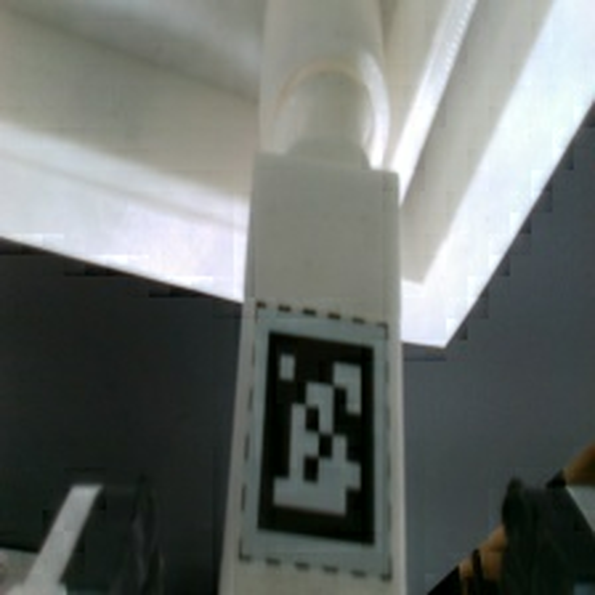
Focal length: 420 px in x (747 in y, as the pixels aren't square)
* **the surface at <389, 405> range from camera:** 7.5 centimeters
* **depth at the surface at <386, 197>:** 8.3 centimeters
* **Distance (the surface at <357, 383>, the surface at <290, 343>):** 1.3 centimeters
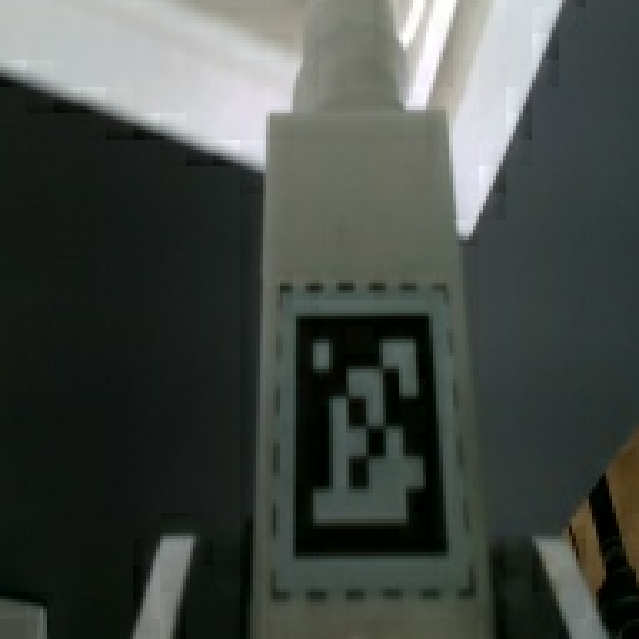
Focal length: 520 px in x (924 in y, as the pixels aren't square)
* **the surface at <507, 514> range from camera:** 32.7 centimeters
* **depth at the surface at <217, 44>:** 15.5 centimeters
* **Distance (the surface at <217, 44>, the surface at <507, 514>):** 25.3 centimeters
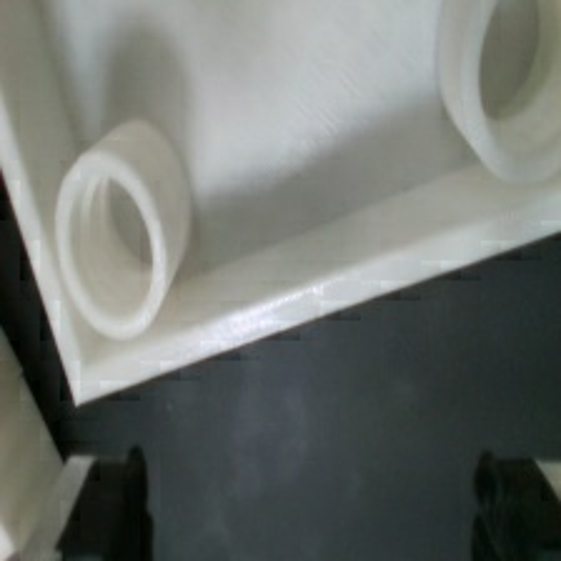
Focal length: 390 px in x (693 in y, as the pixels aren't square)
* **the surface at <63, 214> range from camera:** 11.3 centimeters
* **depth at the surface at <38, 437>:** 15.7 centimeters
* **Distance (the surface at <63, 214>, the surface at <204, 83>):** 4.7 centimeters
